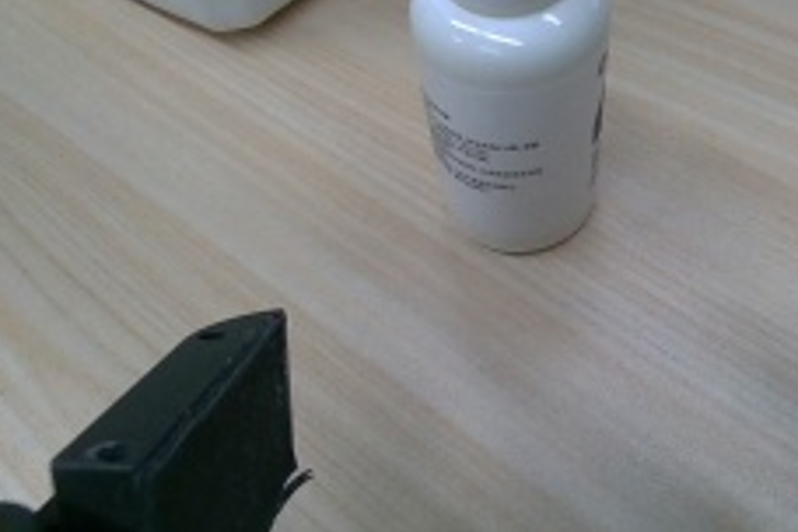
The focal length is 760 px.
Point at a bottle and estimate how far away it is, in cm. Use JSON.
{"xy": [516, 71], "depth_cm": 11.2}
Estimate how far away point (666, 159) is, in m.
0.162
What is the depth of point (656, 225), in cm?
15.4
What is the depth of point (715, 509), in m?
0.125
